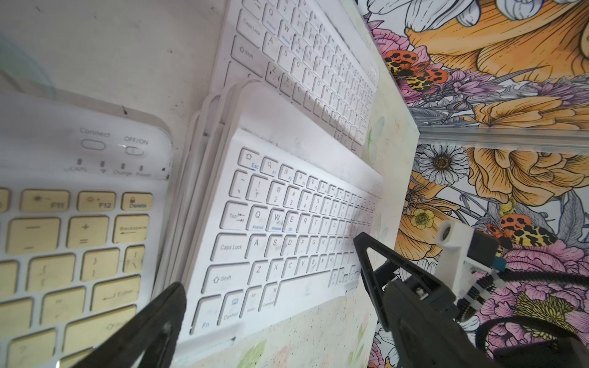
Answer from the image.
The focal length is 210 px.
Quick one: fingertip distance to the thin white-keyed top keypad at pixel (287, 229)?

~0.063 meters.

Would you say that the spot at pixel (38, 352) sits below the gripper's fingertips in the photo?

Yes.

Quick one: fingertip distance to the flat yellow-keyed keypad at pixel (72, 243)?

~0.106 meters.

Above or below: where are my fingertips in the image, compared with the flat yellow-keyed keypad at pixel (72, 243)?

Below.

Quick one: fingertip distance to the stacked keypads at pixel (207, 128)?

~0.094 meters.

